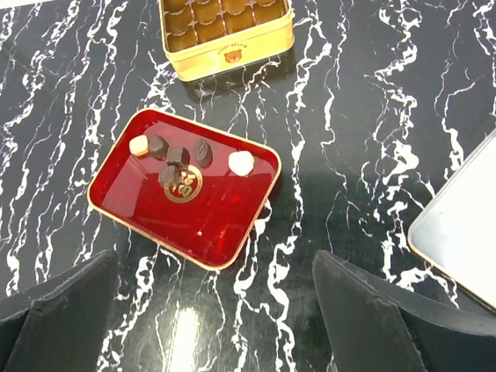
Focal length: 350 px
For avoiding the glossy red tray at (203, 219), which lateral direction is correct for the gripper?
Right

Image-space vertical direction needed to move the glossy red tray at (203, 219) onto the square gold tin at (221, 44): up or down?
Up

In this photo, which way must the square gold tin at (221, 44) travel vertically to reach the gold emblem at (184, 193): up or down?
Down

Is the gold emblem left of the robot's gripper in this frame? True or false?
True

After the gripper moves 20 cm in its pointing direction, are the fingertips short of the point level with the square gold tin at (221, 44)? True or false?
True

